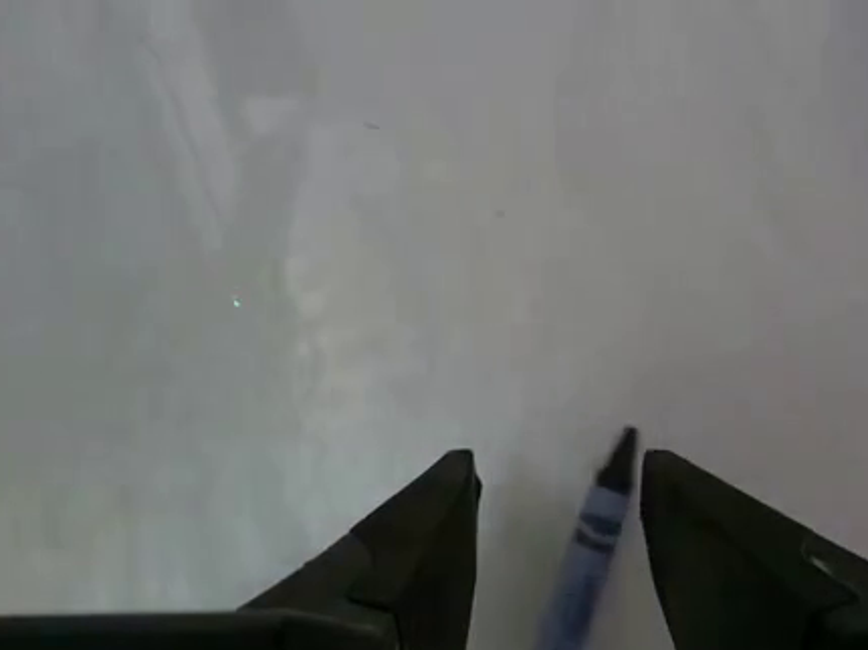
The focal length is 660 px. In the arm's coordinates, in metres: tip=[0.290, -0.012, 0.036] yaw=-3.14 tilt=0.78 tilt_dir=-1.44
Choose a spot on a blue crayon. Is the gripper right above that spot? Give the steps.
Blue crayon: at (586, 554)
Going straight down, the gripper lands at: (565, 516)
Offset right in the picture ≈ 0.004 m
Offset up in the picture ≈ -0.007 m
Picture right, in the arm's axes = (cos(yaw), sin(yaw)) = (cos(-3.14), sin(-3.14)) = (-1.000, -0.002)
Picture up, in the arm's axes = (-sin(yaw), cos(yaw)) = (0.002, -1.000)
Move = offset right × picture right + offset up × picture up = 0.004 × (-1.000, -0.002) + (-0.007) × (0.002, -1.000) = (-0.004, 0.007) m
New position = tip + move = (0.290, -0.012) + (-0.004, 0.007) = (0.286, -0.005) m
Length of the move = √((-0.004)² + 0.007²) = 0.008 m
Lined up (within 0.02 m)? 0.008 < 0.02, so yes
